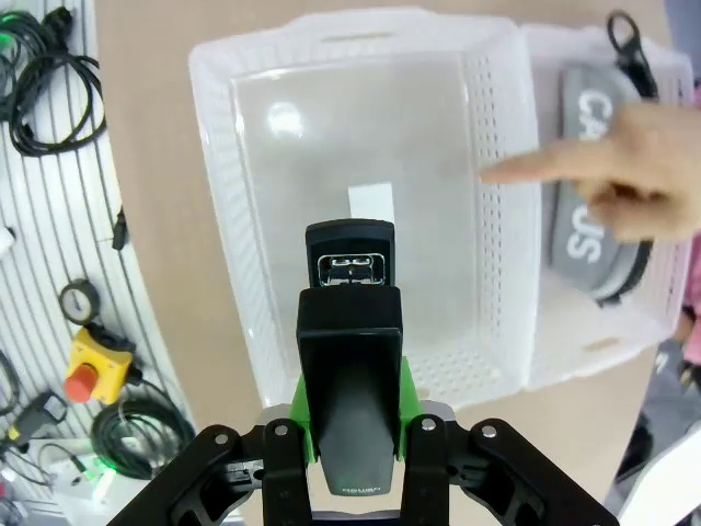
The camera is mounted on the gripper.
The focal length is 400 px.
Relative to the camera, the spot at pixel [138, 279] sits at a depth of 17.7 in.
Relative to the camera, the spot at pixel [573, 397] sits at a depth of 17.0 in.
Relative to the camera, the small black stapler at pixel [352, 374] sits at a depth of 4.0 in.
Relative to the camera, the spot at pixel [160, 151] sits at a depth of 11.1 in.
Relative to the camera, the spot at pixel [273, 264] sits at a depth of 12.8 in.
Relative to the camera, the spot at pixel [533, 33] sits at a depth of 8.8 in.
